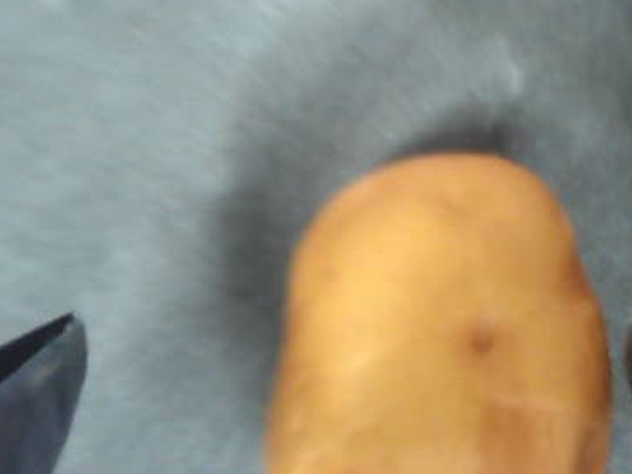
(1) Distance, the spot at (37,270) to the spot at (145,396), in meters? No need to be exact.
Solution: 0.04 m
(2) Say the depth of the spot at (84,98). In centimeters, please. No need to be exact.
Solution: 18 cm
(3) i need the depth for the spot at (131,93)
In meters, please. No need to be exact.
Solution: 0.18 m
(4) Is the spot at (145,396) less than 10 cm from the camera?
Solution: no
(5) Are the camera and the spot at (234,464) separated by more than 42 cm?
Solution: no
